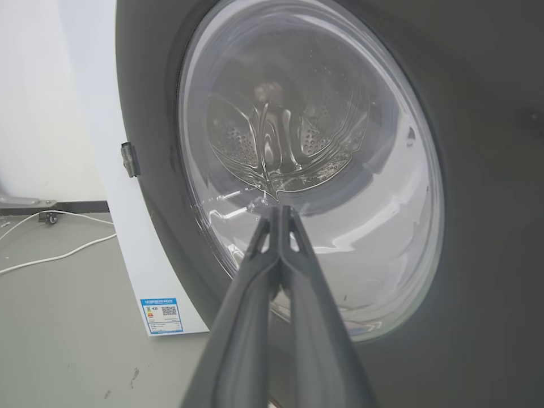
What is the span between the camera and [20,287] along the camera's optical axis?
0.782 metres

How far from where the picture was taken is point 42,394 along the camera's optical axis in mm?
547

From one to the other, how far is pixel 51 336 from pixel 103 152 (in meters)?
0.519

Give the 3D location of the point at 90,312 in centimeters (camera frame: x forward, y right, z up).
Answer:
(71.3, -44.8, -26.8)

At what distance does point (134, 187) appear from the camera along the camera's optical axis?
0.439m

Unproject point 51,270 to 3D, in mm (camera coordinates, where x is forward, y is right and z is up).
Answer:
(840, -640, -194)

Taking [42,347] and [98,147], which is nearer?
[98,147]

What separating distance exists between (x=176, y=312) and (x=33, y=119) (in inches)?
32.39

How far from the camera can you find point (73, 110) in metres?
0.906

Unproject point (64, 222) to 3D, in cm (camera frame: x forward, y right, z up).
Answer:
(105.3, -75.7, -6.7)

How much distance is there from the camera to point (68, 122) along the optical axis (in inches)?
36.51

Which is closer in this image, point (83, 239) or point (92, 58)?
point (92, 58)

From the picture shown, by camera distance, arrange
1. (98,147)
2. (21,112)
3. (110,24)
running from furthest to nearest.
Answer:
(21,112) > (98,147) > (110,24)

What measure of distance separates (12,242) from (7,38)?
2.067 ft

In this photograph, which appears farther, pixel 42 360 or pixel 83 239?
pixel 83 239

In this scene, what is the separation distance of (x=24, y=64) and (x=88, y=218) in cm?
53.3

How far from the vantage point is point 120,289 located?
77.4cm

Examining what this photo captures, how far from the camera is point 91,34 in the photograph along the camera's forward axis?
33.8 centimetres

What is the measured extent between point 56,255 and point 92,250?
0.342 ft

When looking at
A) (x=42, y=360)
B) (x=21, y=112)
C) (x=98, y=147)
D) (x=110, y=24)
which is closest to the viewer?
(x=110, y=24)

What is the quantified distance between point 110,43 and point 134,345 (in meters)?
0.596

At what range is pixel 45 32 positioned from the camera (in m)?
0.787

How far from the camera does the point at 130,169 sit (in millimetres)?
393
